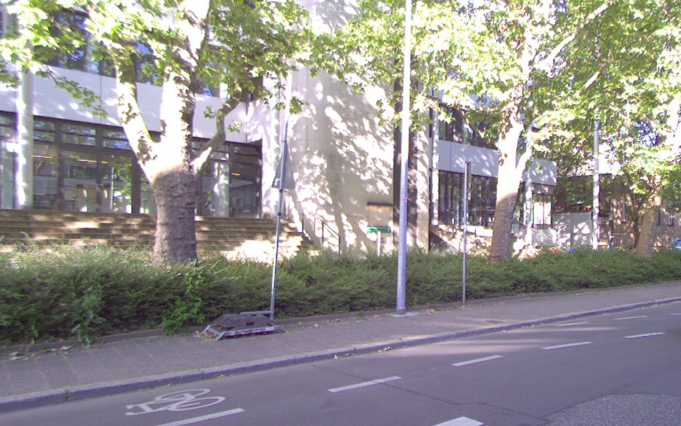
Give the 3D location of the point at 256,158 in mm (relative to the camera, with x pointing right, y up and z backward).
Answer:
(-3637, 2296, -23212)

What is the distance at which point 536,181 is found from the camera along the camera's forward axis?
115 ft

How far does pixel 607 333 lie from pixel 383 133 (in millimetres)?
13722

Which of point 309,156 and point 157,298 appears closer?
point 157,298

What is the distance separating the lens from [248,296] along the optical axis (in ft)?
29.4

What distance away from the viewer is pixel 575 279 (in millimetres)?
14540

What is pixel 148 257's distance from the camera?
876 cm

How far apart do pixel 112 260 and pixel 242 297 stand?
2044mm

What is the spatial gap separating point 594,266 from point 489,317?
26.8 feet

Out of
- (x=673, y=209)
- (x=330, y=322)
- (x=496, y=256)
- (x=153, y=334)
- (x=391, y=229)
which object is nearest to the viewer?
(x=153, y=334)

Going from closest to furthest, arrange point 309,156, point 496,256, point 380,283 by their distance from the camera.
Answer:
point 380,283, point 496,256, point 309,156

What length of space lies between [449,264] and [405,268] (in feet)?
4.54

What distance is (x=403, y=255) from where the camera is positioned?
12.7m

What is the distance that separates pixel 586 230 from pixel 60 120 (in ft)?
130

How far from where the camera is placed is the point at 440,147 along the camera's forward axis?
29416 millimetres

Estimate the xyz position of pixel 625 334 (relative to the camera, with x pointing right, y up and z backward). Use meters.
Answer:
(4.82, -1.98, -8.22)

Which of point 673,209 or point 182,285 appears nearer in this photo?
point 182,285

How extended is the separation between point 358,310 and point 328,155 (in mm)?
10238

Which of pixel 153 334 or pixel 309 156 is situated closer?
pixel 153 334

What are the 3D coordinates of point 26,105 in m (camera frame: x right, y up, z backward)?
(-8.46, 2.77, -15.04)

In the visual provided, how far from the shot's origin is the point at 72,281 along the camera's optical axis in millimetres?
7377

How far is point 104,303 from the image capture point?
25.4ft

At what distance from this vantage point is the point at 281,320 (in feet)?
29.7
